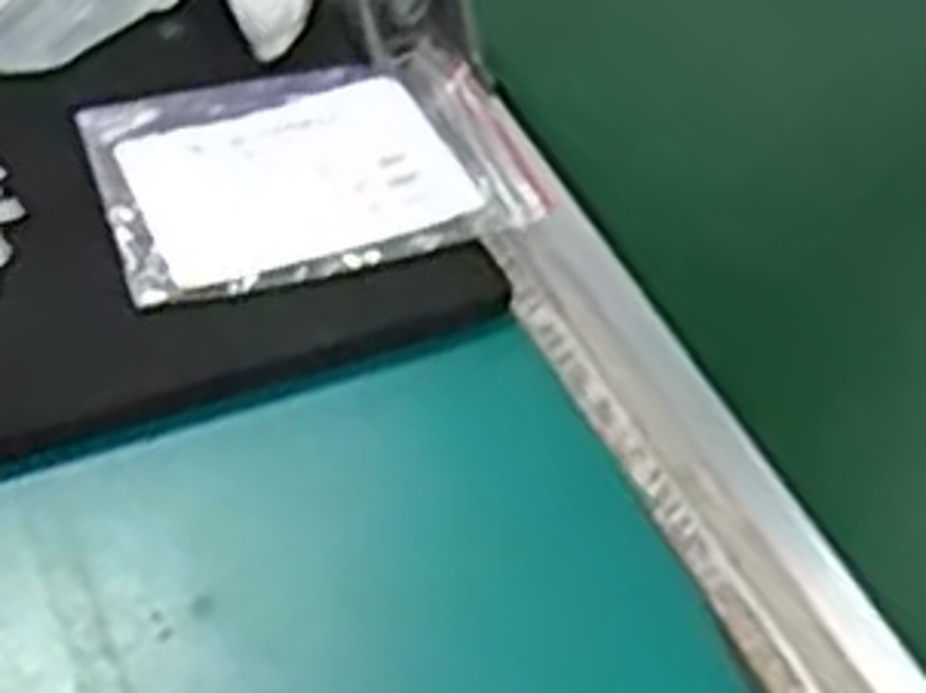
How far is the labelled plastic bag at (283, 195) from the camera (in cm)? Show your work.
Edges: (104, 214), (509, 141)
Real span ~ 11.8 cm
Apparent span = sqrt((509 - 104)**2 + (214 - 141)**2) = 412 px
Focal length ~ 1840 px
Depth = focal length * real span / apparent span = 1840 * 11.8 / 412 = 52.7 cm
